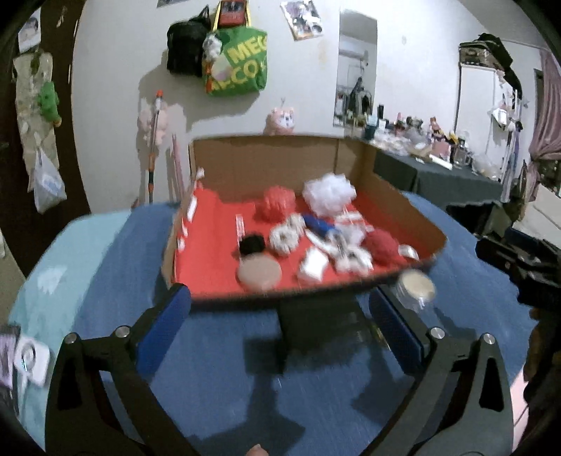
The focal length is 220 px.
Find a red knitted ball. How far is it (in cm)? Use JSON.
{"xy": [279, 200], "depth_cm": 34.8}
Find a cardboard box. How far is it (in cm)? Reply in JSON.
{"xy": [242, 167], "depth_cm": 39.4}
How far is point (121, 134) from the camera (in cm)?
97.0
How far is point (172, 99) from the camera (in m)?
0.96
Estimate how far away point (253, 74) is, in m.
0.88
